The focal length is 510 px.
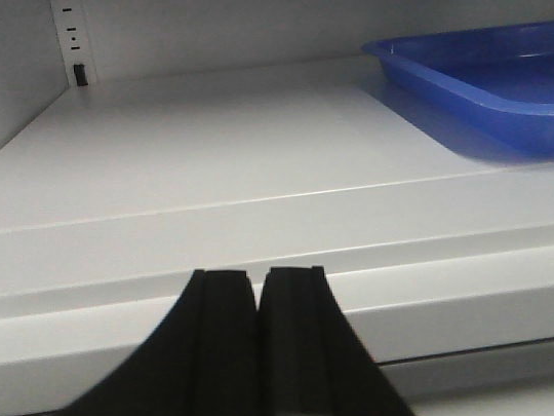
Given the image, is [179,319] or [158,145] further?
[158,145]

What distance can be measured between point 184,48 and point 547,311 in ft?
1.536

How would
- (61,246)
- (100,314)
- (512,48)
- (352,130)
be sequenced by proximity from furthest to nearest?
(512,48) > (352,130) > (61,246) > (100,314)

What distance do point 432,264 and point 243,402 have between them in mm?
141

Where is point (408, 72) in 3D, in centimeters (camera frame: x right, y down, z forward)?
(8.8, -9.1, 34.0)

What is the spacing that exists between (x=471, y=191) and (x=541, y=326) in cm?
6.9

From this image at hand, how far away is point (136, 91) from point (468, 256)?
0.389 metres

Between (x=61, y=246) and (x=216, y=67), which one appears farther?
(x=216, y=67)

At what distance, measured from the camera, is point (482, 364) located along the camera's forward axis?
20.2cm

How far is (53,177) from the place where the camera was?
30.2 centimetres

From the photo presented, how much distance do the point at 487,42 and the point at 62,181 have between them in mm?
397

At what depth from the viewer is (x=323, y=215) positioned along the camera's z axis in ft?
0.761

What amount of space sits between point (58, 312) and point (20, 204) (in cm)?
10.3

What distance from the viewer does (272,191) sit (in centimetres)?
26.0

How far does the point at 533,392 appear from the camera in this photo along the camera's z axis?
0.215 meters

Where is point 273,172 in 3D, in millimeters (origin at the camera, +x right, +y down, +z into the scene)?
(-2, -20, 283)

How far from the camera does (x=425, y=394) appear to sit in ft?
0.681

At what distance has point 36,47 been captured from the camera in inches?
17.99

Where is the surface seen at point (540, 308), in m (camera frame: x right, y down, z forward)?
(0.095, 0.036, 0.192)

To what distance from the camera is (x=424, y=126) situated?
0.325 meters

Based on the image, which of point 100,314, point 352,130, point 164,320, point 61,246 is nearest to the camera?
point 164,320

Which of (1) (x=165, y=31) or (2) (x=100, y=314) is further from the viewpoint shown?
(1) (x=165, y=31)

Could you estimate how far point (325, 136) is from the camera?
1.077ft
